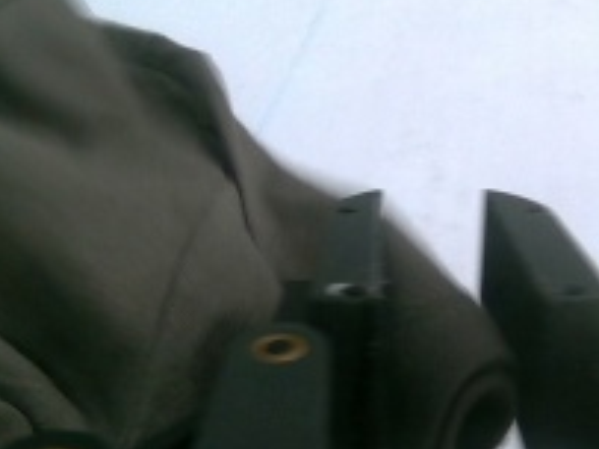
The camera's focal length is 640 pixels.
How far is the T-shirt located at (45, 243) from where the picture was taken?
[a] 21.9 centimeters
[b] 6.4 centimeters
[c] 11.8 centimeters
[c]
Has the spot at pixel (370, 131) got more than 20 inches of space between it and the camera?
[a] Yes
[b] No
[b]
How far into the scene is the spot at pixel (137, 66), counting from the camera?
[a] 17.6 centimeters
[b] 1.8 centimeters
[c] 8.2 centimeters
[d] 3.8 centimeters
[a]
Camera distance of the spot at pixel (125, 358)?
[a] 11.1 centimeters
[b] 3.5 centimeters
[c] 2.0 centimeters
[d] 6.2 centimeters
[a]
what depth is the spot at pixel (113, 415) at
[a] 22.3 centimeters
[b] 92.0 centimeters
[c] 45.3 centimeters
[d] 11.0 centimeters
[d]
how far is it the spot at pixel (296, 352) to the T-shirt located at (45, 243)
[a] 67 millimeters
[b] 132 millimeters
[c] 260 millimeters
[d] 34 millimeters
[a]
